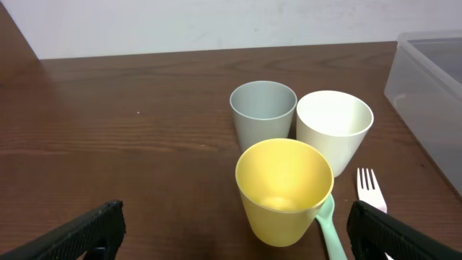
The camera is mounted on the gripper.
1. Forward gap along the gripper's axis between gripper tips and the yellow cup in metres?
0.123 meters.
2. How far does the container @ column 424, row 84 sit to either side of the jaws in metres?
0.244 meters to the right.
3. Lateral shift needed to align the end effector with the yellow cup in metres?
0.054 meters to the right.
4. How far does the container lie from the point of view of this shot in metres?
0.295 meters.
